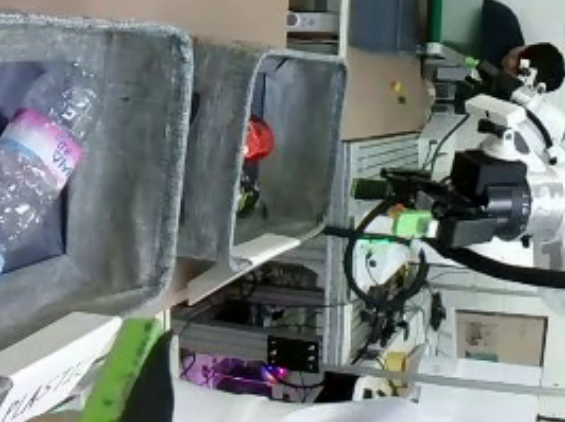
- point (98,22) / point (270,179) distance (inches): 21.8
- line length point (355,83) to point (132,37) (inches): 61.9
- depth of point (270,179) (inches): 39.9
- point (192,412)-point (28,353) closer to camera: point (28,353)
- point (355,83) behind point (132,37) (depth) (inches): 60.0
- point (98,22) vs point (228,333) nearer: point (98,22)
